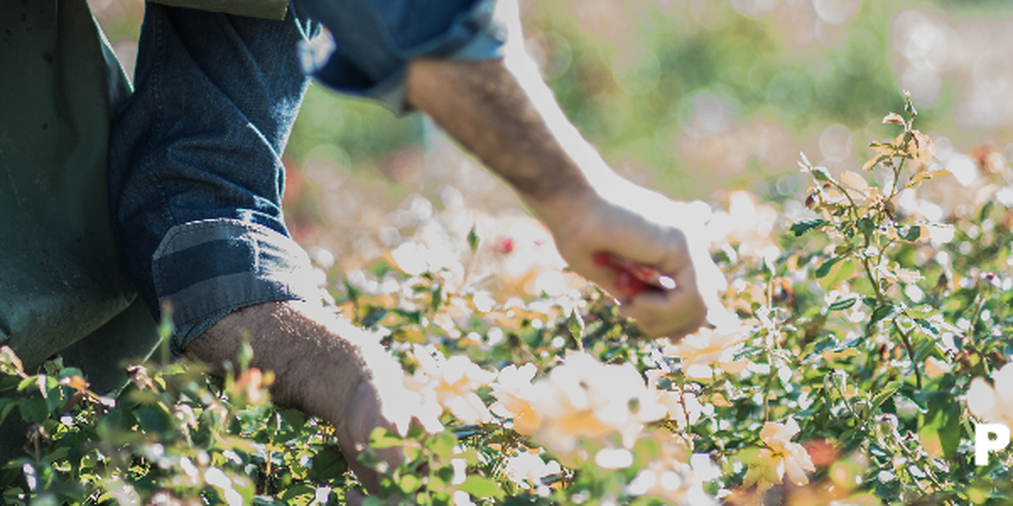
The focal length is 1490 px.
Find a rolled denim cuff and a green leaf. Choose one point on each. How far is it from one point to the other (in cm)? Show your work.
Rolled denim cuff: at (225, 272), depth ≈ 117.6 cm
Green leaf: at (941, 425), depth ≈ 97.9 cm
Offset across the image ≈ 51.8 cm
Depth offset = 117.6 − 97.9 = 19.7 cm
Distance = √(offset across the image² + depth offset²) = √(51.8² + 19.7²) = 55.4 cm
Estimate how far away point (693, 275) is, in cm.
98.3
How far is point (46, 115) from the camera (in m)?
1.239
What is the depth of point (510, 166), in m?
0.964
